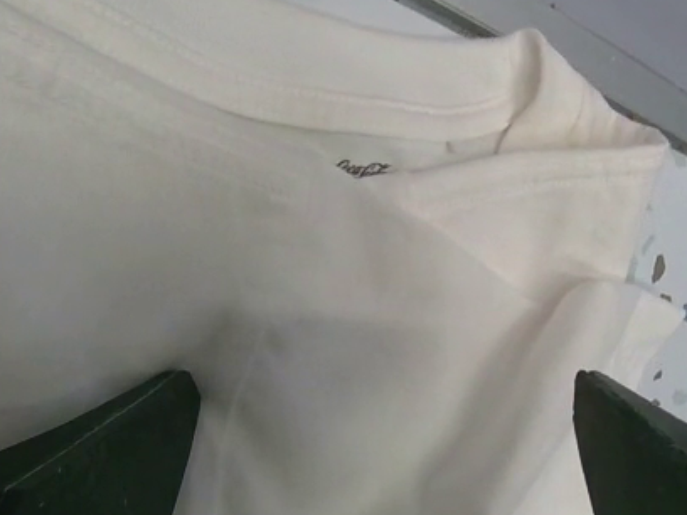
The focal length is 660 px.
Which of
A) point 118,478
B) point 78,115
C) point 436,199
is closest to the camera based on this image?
point 118,478

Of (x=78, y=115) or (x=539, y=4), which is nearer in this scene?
(x=78, y=115)

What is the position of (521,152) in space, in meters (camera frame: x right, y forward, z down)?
(0.052, 0.189, -0.031)

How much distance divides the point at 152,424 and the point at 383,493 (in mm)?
72

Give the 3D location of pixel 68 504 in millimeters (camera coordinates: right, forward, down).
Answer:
(-39, 97, 35)

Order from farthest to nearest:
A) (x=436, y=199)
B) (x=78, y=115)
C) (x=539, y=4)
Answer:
(x=539, y=4) → (x=436, y=199) → (x=78, y=115)

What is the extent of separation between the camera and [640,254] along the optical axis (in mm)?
252

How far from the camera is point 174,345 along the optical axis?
5.82 inches

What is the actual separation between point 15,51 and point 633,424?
5.05 inches

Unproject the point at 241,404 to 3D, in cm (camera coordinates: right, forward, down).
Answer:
(-2.3, 15.6, 3.5)

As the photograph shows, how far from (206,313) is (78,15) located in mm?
65

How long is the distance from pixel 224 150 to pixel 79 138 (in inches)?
1.15

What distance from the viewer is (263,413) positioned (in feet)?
0.518

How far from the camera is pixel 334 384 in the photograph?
0.543 feet

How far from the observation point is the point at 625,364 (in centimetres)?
23.4

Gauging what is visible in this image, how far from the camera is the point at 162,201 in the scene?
0.144 meters

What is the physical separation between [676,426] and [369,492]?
0.092 metres

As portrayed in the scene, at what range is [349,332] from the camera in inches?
6.59

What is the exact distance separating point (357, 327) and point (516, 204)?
0.201 feet

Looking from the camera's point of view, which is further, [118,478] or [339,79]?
[339,79]

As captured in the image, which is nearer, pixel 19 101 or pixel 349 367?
pixel 19 101

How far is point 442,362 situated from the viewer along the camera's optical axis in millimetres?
180

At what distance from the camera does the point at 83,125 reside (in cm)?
13.5
